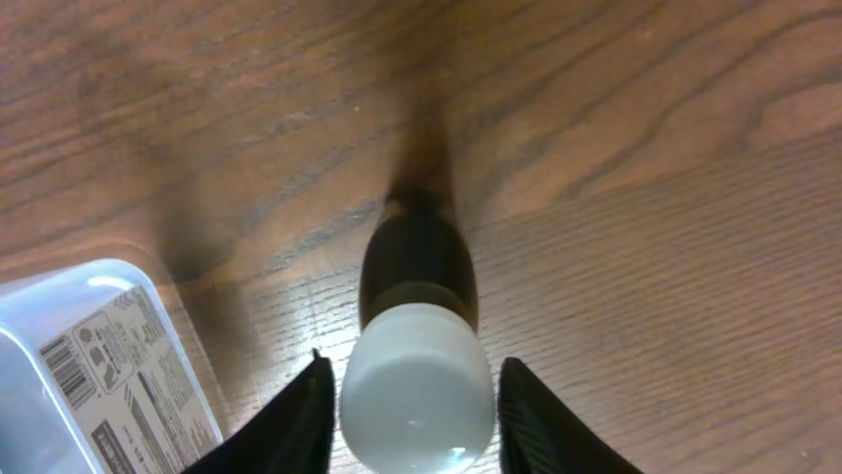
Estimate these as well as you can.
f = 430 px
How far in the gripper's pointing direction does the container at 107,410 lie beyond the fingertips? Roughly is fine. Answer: Approx. 0.03 m
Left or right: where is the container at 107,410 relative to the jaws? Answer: Left
